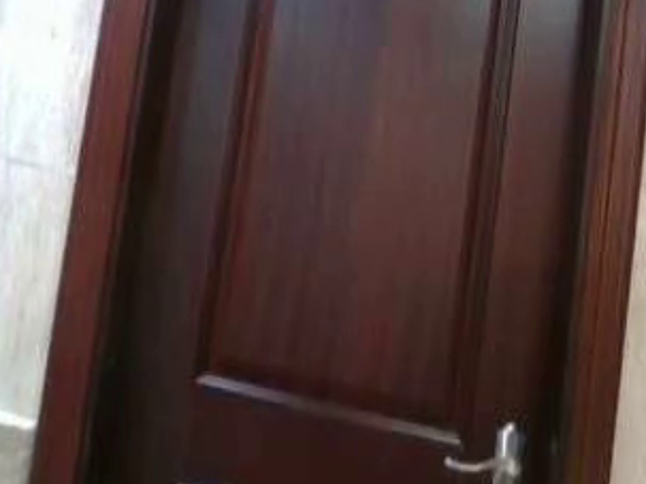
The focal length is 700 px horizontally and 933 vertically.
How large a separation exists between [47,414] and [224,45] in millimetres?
512

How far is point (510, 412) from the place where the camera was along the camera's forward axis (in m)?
1.05

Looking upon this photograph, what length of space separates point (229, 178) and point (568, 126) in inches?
21.35

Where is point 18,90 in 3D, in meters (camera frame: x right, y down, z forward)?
(-0.454, -0.168, 1.069)

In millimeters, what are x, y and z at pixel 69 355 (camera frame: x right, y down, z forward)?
(-356, 122, 994)

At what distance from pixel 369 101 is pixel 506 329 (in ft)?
1.14

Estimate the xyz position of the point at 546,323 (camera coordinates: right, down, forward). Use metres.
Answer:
(0.351, 0.096, 1.068)

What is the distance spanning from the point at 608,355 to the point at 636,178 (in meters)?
0.20

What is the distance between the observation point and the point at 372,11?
1.16 meters

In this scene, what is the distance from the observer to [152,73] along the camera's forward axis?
1096 millimetres

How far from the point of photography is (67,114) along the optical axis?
1.06 meters

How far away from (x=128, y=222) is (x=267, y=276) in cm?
21.9

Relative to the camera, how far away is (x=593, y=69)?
1061mm

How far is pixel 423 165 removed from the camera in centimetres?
111.6

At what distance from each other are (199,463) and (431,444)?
1.182 ft

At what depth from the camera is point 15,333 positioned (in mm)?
1017

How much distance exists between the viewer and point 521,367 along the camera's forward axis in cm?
106.2

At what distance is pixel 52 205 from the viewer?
1043 millimetres
